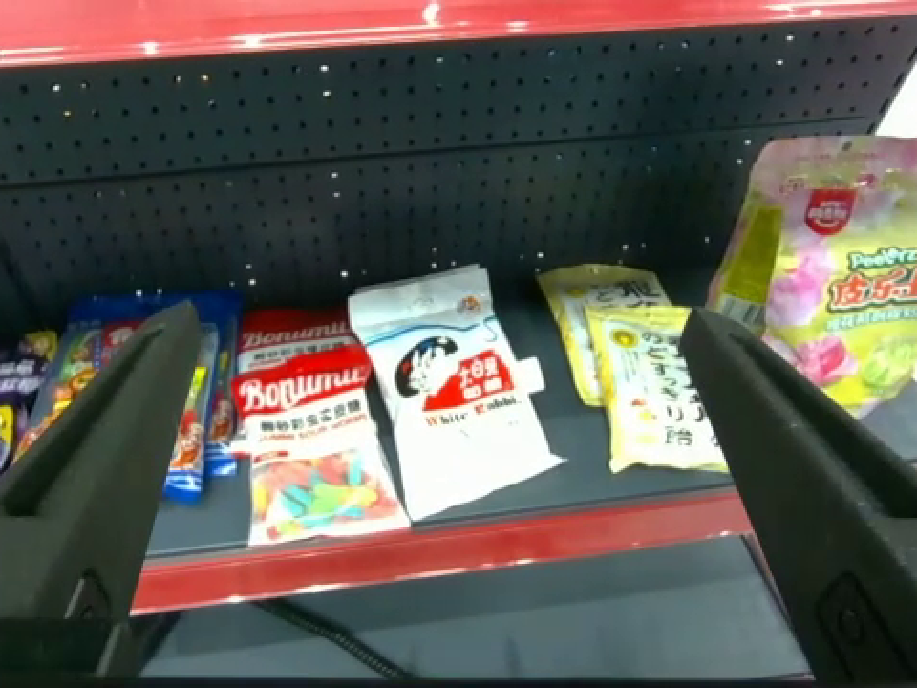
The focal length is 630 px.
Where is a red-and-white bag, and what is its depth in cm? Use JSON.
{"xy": [304, 430], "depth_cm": 53.4}
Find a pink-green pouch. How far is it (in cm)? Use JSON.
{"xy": [849, 249], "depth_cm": 50.1}
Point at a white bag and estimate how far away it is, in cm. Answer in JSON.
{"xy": [446, 383], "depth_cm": 55.8}
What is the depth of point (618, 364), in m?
0.590
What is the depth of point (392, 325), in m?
0.597
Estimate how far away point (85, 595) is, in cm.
7.9
